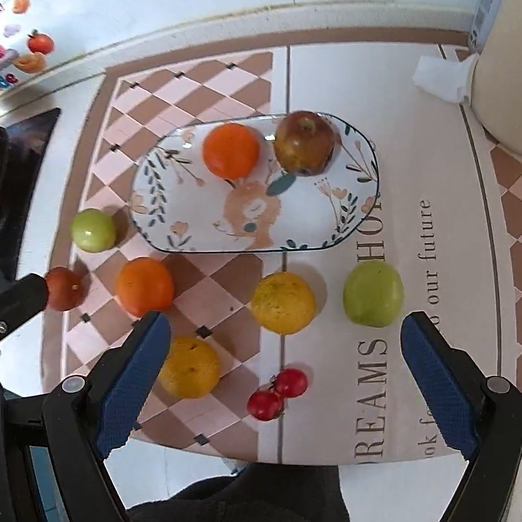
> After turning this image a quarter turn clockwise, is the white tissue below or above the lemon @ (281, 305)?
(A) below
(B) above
A
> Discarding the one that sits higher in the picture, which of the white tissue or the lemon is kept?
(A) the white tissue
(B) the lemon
B
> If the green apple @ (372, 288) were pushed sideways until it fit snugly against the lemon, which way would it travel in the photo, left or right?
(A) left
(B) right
A
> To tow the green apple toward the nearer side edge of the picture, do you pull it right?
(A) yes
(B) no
A
